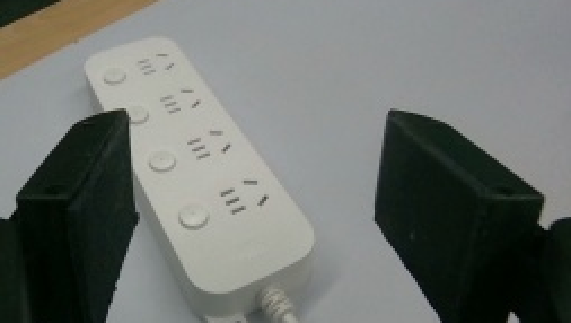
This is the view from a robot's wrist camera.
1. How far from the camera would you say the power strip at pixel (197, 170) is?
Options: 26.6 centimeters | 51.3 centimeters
26.6 centimeters
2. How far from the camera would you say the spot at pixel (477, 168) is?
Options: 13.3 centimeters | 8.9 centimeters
8.9 centimeters
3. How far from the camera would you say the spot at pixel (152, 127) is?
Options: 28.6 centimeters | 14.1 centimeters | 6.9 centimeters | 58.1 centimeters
28.6 centimeters
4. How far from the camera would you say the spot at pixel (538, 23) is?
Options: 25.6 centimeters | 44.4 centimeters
44.4 centimeters
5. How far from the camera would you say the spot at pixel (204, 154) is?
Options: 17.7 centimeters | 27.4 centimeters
27.4 centimeters
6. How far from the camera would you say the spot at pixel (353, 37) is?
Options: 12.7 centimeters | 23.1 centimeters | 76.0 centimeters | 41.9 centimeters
41.9 centimeters
